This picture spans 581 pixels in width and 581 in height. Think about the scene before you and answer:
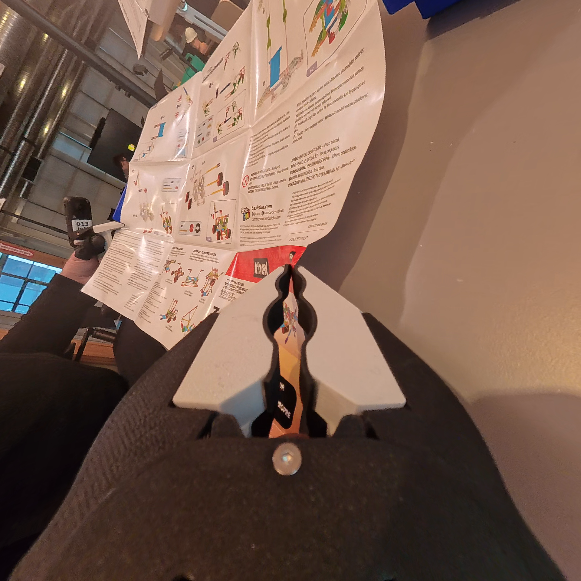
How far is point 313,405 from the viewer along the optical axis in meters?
0.076

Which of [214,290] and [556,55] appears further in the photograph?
[214,290]

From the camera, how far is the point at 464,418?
6.1cm

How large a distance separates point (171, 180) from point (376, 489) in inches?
21.51

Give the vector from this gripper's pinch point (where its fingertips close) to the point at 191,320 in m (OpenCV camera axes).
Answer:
(-0.129, 0.054, 0.163)

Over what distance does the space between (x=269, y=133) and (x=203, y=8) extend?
7.419 ft

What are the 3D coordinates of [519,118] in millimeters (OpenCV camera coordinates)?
(115, -86, 122)

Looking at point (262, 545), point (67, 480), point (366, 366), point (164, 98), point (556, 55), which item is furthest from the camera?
point (164, 98)

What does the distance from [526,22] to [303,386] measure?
8.87 inches

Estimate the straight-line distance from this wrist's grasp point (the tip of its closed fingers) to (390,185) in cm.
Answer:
9.0

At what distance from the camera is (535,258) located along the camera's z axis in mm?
101

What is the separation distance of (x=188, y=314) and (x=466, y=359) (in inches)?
12.04

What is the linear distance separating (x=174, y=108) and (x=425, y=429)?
2.101 ft

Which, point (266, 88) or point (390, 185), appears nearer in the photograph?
point (390, 185)

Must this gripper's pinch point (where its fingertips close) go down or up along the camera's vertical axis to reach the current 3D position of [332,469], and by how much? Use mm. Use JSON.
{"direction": "down", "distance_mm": 50}

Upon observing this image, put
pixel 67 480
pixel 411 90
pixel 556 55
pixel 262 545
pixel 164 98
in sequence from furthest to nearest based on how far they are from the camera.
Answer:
pixel 164 98 > pixel 67 480 > pixel 411 90 > pixel 556 55 > pixel 262 545

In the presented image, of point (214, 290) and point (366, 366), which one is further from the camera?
point (214, 290)

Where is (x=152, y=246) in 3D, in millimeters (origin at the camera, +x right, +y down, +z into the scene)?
(-277, -88, 489)

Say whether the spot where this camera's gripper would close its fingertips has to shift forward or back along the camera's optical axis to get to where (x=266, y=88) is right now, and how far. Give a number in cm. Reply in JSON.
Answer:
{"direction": "forward", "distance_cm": 11.6}

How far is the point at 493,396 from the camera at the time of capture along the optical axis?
9.8cm

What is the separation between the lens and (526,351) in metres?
0.095

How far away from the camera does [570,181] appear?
3.97 inches

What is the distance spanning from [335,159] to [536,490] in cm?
19.2

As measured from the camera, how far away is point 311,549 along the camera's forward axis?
39 millimetres

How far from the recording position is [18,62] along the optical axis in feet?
11.002

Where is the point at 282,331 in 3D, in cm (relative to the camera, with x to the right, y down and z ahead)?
(-0.6, 3.3, 19.8)

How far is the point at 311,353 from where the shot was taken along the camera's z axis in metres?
0.078
